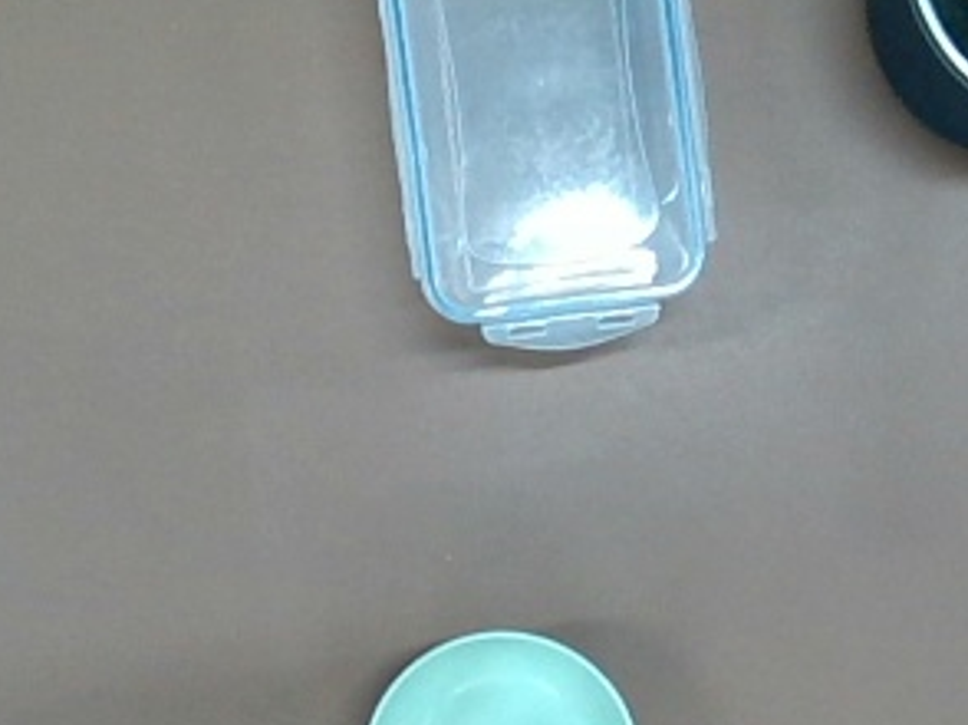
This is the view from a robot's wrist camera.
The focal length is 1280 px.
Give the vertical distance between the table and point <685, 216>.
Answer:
58 mm
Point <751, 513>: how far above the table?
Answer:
0 mm
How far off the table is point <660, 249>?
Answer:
59 mm
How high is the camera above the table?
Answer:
658 mm
